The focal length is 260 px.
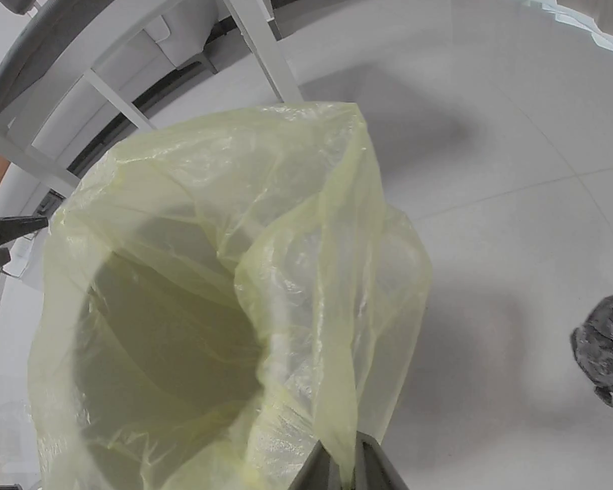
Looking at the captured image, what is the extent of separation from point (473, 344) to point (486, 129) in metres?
0.387

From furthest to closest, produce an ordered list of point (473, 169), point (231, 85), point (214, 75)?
point (214, 75) > point (231, 85) > point (473, 169)

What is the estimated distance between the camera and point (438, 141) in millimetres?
426

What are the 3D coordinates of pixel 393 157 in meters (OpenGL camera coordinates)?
(0.148, 0.158, -0.444)

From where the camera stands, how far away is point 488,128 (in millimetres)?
402

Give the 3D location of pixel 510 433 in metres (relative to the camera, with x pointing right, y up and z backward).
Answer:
(0.233, -0.208, -0.189)

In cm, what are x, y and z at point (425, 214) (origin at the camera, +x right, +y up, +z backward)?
(17.5, 5.0, -36.8)

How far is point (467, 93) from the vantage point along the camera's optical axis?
46.5 centimetres

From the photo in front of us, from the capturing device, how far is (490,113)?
41.9 centimetres

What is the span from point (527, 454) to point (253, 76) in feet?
3.810

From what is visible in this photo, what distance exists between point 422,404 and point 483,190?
326 millimetres

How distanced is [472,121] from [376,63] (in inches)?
13.77

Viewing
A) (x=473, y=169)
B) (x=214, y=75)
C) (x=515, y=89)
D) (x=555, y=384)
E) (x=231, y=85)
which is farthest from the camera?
(x=214, y=75)

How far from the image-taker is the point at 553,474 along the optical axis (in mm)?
139

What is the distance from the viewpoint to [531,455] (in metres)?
0.165

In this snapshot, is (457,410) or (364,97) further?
(364,97)

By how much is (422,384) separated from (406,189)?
294 mm

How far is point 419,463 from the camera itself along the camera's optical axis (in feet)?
0.708

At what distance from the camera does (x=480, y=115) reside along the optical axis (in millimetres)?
424

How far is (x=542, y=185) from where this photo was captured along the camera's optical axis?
315mm

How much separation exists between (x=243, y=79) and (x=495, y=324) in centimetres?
103.5

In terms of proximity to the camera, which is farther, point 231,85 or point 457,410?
point 231,85

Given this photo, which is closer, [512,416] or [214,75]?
[512,416]
